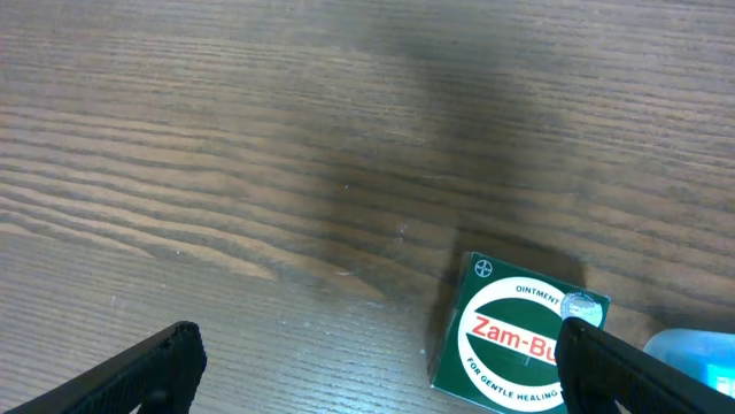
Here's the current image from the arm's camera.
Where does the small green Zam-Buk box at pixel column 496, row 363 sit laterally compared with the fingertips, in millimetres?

Roughly 56 mm right for the small green Zam-Buk box at pixel column 496, row 363.

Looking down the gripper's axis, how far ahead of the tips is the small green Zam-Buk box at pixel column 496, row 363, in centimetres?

Approximately 4.4 cm.

